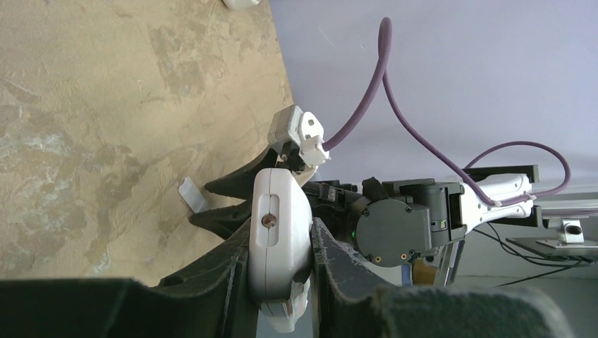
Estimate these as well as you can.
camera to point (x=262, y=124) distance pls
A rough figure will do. 22 in
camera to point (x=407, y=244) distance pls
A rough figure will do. 10 in
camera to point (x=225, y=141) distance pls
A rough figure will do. 17 in
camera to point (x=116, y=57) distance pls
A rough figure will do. 11 in
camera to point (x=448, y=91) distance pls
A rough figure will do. 28 in
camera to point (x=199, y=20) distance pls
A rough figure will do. 15 in
